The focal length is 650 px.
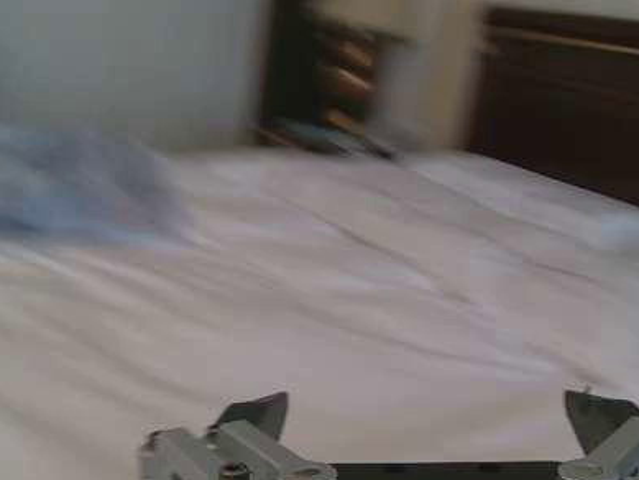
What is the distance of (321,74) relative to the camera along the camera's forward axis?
368.1 centimetres

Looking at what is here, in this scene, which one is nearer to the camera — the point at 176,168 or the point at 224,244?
the point at 224,244

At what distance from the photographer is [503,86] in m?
2.242

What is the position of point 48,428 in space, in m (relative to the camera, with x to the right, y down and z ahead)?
(-0.221, 0.155, 0.554)

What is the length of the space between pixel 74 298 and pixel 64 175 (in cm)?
28.7

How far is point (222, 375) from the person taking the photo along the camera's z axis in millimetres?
688

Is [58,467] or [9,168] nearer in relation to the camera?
[58,467]

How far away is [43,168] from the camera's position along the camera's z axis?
101.4 centimetres

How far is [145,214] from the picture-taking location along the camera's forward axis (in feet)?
3.546

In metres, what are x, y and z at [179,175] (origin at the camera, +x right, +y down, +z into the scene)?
(-0.326, -0.153, 1.585)

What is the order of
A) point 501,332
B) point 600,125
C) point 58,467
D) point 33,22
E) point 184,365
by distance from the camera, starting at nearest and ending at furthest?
point 58,467, point 184,365, point 501,332, point 600,125, point 33,22

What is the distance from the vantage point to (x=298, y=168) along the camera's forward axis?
164.3cm

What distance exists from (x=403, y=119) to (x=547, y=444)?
223.0 centimetres

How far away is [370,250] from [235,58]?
9.304 feet

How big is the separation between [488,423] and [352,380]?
0.156 m

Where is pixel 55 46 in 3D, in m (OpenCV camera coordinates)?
(-1.244, -0.915, 3.249)

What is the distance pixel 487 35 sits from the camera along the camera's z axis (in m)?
2.288

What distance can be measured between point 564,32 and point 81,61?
92.37 inches

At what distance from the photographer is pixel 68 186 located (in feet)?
3.291

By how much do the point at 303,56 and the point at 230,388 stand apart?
3225mm

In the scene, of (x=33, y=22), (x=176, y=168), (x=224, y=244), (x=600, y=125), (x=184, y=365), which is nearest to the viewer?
(x=184, y=365)

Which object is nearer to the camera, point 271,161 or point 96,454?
point 96,454

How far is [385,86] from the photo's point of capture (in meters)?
2.835
